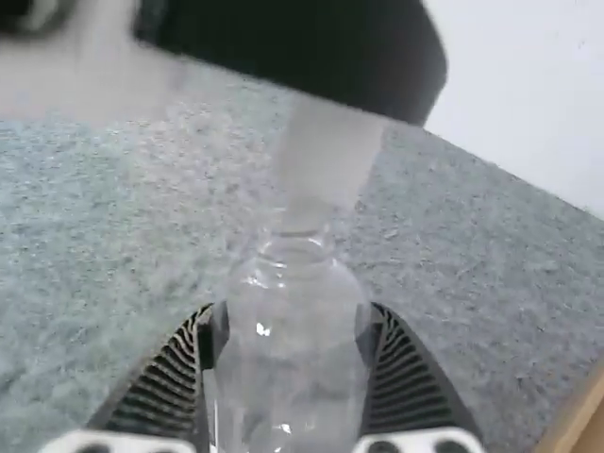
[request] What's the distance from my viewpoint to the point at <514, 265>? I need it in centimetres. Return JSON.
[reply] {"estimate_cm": 34.0}
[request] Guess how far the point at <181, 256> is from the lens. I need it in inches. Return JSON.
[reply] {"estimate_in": 11.6}
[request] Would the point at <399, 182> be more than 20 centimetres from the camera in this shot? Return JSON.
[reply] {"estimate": true}
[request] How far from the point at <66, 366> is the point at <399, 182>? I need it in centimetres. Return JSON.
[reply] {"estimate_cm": 29.7}
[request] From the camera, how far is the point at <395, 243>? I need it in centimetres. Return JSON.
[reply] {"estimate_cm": 34.0}
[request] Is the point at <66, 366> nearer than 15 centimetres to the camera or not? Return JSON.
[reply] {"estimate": false}
